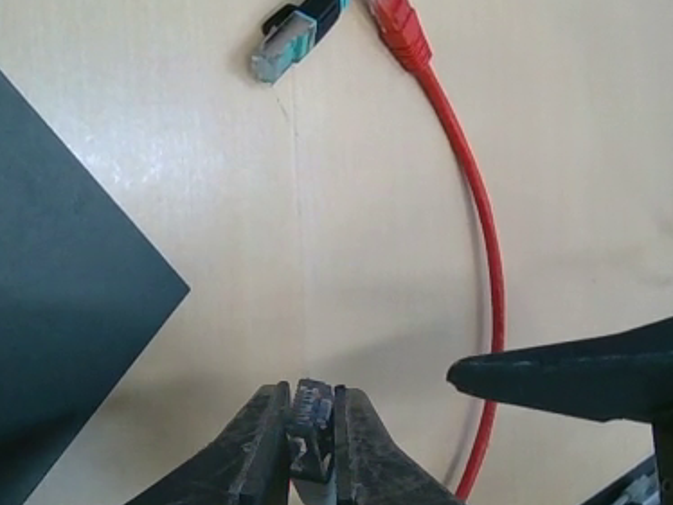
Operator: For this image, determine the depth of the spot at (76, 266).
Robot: Around 15.8 centimeters.
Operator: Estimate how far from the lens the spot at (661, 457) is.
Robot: Around 20.8 centimeters.
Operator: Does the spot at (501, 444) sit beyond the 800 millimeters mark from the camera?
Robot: No.
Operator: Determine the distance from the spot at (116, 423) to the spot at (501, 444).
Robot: Around 21.1 centimeters.
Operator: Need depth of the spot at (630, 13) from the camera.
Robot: Around 45.6 centimeters.
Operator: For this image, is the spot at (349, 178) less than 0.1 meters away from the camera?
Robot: No.
